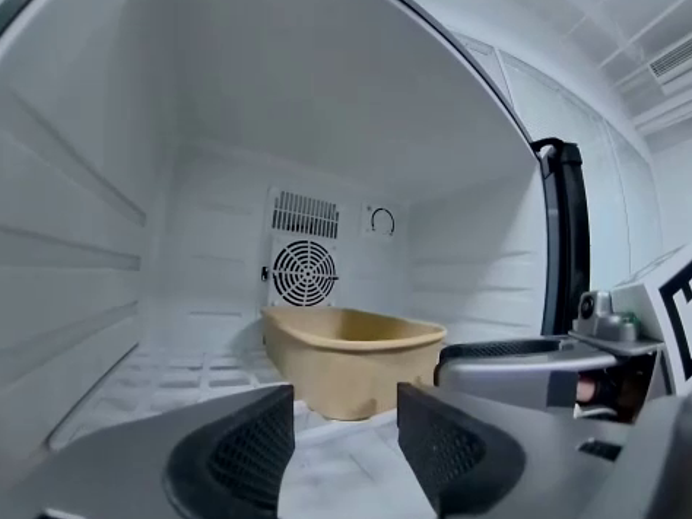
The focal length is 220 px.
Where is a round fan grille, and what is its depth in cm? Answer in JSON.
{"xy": [302, 268], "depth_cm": 25.9}
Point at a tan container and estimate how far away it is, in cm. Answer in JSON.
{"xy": [345, 359], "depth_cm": 11.6}
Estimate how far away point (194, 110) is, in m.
0.143
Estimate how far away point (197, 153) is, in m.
0.198
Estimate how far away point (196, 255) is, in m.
0.208
